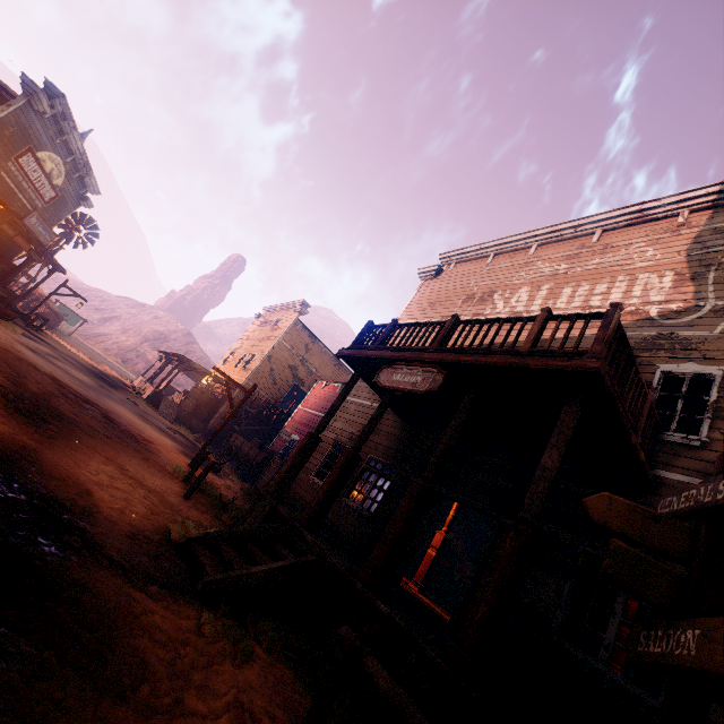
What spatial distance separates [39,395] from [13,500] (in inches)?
225

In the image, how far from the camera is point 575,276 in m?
10.5

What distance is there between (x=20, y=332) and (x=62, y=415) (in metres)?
11.3

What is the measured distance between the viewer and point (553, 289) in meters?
10.8

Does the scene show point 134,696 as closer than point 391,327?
Yes

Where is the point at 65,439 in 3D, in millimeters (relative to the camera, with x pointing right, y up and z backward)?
(-5149, -1344, -6277)

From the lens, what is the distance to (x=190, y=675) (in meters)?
2.88

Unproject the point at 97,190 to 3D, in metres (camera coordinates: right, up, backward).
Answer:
(-16.90, 10.96, -23.16)

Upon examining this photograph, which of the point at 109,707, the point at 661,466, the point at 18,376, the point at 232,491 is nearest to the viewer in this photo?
the point at 109,707

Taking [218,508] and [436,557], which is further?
[436,557]

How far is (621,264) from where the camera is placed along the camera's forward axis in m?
9.72

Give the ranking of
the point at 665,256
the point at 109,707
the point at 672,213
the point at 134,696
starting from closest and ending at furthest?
1. the point at 109,707
2. the point at 134,696
3. the point at 665,256
4. the point at 672,213

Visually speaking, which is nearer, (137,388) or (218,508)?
(218,508)

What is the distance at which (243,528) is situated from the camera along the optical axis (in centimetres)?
568

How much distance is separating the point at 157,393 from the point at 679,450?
24927 mm

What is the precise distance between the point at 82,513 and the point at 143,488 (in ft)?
8.23

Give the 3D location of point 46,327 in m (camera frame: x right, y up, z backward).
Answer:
(-24.29, 2.66, -27.91)

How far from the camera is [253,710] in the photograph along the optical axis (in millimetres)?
2939

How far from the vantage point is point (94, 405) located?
36.1 feet

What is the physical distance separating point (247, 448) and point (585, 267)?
15.9 metres

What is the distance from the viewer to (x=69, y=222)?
26422 mm

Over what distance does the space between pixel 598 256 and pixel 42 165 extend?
25053 millimetres

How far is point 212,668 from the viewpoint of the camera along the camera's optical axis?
310cm
